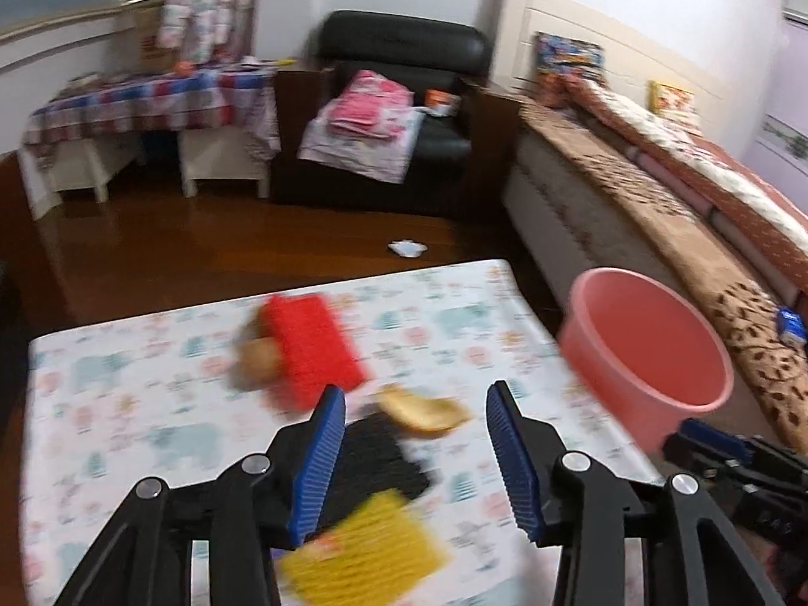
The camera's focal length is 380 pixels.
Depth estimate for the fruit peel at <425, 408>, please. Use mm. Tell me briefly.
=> Seen from the camera, the fruit peel at <425, 408> lies at a depth of 281 millimetres.
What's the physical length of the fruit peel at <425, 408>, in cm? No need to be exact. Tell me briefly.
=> Taking its longest dimension, the fruit peel at <425, 408> measures about 7 centimetres.
